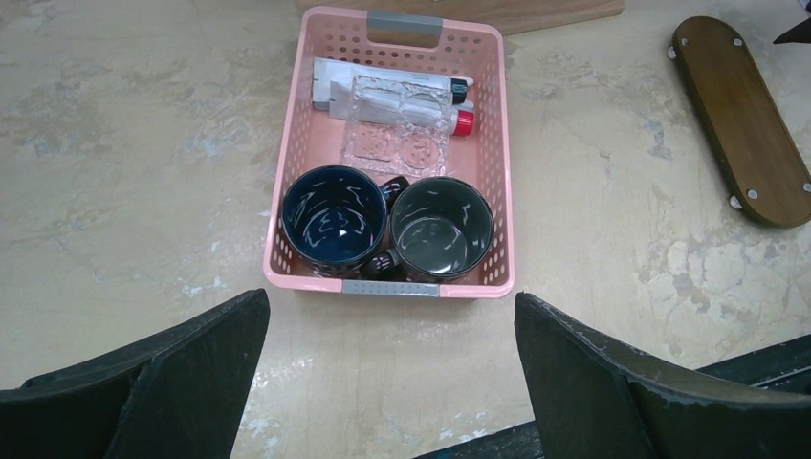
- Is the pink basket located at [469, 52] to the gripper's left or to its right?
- right
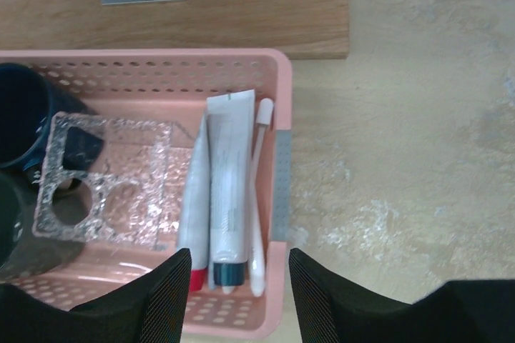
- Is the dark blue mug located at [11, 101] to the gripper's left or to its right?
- left
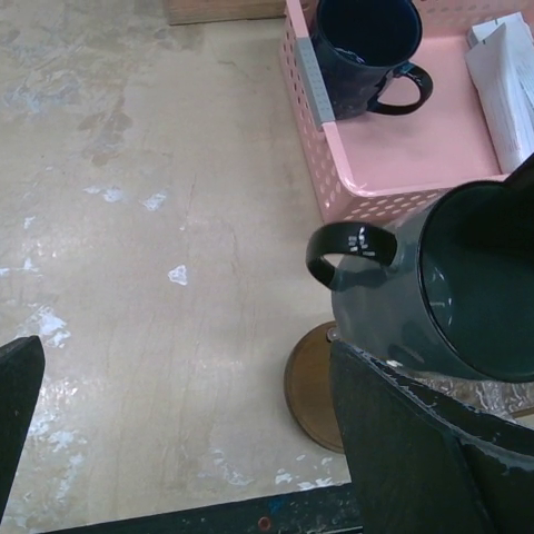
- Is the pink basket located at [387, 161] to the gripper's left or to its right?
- right
